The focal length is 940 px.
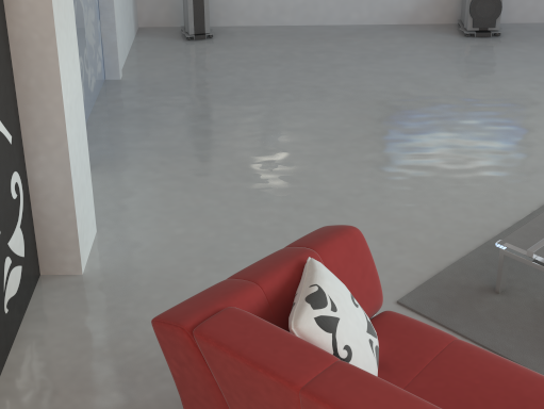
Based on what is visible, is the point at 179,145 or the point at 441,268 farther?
the point at 179,145

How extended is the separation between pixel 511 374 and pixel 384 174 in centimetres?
228

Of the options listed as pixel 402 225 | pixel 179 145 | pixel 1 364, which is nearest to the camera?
pixel 1 364

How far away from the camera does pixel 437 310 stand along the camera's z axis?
417 cm

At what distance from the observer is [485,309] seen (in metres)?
4.17

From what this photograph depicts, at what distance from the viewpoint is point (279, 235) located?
475cm

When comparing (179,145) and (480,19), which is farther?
(480,19)

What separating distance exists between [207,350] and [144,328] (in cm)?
130

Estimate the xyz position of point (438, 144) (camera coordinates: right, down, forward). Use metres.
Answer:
(0.99, -0.36, 5.67)

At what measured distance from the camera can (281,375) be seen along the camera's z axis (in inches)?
104

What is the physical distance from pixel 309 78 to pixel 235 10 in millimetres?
1321

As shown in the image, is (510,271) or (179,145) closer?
(510,271)

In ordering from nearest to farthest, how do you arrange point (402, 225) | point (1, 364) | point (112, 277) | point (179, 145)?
point (1, 364)
point (112, 277)
point (402, 225)
point (179, 145)

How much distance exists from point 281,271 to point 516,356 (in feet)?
4.14

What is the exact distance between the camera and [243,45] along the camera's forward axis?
7.27 metres

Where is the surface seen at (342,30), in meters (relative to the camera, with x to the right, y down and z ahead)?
(0.56, -1.40, 7.56)

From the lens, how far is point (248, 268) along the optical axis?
3224 millimetres

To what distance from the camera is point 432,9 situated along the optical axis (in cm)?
762

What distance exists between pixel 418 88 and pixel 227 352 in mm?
4050

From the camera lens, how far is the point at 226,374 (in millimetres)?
2823

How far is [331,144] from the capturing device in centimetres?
568

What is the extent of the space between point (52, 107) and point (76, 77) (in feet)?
0.99

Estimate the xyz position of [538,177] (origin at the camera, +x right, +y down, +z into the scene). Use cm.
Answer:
(148, -15, 529)
